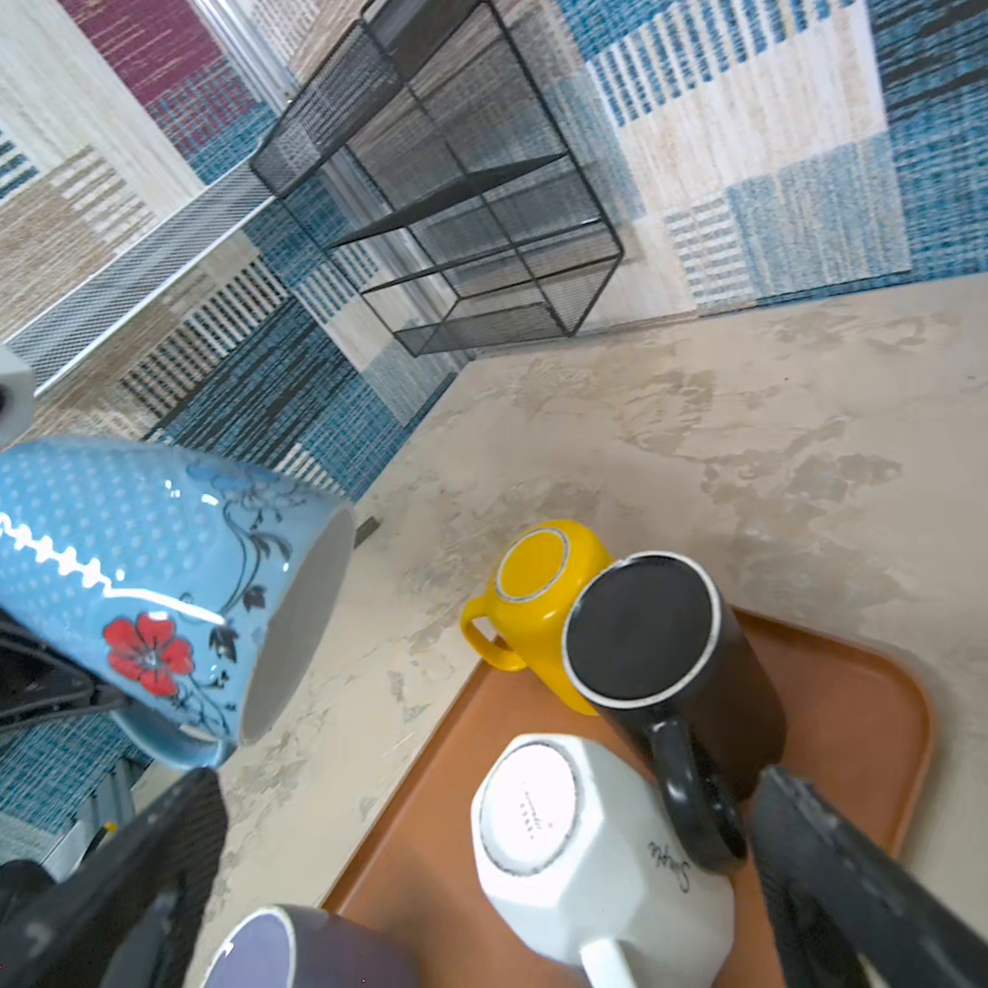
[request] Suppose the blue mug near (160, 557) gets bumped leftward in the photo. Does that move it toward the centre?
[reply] no
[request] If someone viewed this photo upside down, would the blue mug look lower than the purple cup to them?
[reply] yes
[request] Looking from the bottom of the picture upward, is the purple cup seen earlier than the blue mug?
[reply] yes
